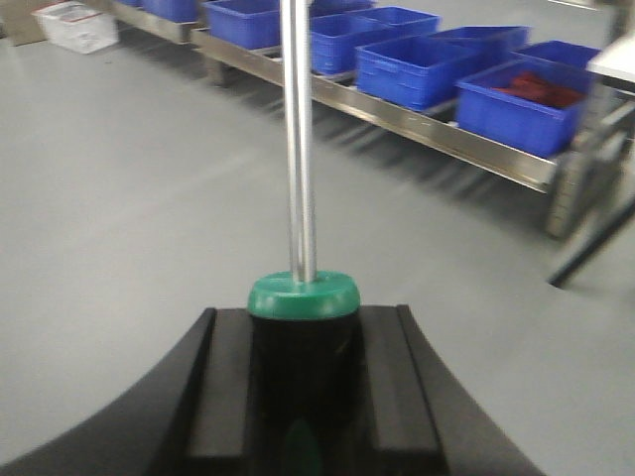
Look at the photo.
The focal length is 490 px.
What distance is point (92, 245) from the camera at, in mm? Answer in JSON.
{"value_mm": 1821}

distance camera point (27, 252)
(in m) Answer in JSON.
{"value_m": 1.808}

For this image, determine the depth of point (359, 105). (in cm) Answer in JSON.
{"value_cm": 191.5}

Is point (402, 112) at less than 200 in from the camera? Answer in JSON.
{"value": true}

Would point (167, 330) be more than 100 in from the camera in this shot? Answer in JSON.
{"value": false}

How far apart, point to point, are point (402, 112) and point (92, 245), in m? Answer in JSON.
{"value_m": 1.234}

